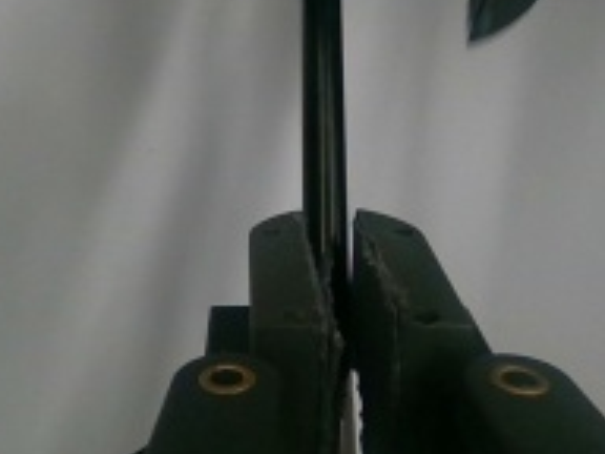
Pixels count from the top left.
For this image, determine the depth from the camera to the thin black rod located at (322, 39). Somewhere near 4 inches.
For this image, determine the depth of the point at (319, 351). Somewhere near 3 inches.
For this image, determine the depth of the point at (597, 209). Somewhere near 8 inches.
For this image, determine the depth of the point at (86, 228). Somewhere near 7 inches.
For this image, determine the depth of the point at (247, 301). Somewhere near 7 inches.
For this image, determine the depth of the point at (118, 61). Somewhere near 8 inches.
